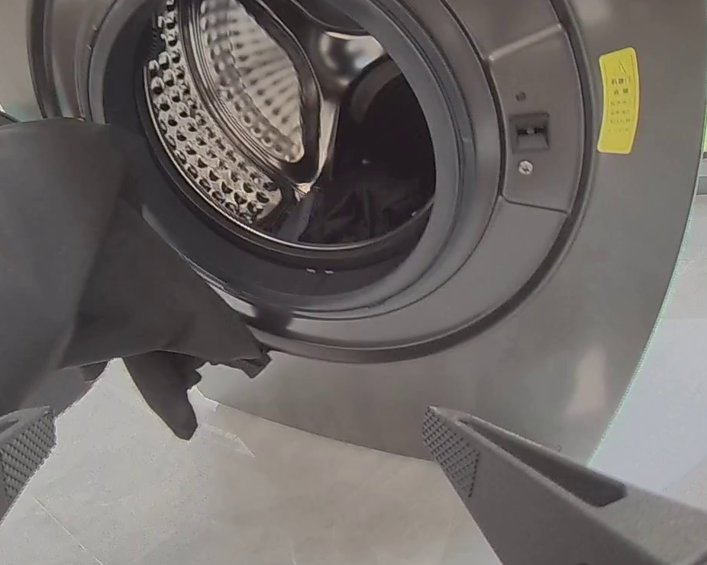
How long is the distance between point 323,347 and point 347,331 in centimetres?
4.4

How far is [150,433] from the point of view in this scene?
66.5 cm

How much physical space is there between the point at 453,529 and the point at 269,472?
0.275 meters

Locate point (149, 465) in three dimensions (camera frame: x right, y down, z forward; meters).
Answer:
(-0.335, 0.339, 0.617)

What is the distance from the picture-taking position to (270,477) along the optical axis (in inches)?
22.85

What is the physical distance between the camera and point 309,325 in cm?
40.0

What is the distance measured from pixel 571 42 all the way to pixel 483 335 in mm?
222

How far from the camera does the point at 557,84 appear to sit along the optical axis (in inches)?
7.37

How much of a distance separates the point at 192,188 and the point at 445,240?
0.951ft

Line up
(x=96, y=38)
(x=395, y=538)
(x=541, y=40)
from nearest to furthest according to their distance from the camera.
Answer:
(x=541, y=40) < (x=96, y=38) < (x=395, y=538)

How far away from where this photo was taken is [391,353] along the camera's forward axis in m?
0.388

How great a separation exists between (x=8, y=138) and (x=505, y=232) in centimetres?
31.0

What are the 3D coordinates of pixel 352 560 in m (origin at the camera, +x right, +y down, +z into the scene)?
(0.019, 0.358, 0.478)

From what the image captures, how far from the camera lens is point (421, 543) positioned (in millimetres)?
481

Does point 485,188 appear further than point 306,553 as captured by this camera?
No

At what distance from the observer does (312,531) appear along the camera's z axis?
20.20 inches

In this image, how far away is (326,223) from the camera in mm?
470

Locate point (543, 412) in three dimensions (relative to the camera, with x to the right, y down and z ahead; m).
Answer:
(0.190, 0.129, 0.390)

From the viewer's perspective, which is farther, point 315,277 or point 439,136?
point 315,277

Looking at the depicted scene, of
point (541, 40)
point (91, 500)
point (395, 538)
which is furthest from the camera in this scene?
point (91, 500)

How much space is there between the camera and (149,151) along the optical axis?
35.9 centimetres

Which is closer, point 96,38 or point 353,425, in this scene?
point 96,38
